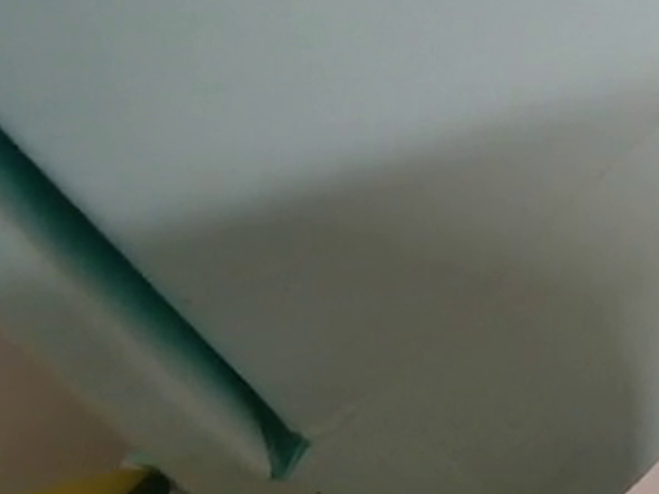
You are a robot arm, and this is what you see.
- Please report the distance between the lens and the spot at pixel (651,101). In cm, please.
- 8.0 centimeters
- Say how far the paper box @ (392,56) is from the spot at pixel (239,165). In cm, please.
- 1.5 centimeters
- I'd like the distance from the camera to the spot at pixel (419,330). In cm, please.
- 7.8 centimeters
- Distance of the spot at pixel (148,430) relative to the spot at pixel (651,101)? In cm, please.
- 5.4 centimeters
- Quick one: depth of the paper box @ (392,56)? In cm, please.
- 6.9 centimeters
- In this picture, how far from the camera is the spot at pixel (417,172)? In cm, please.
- 7.3 centimeters
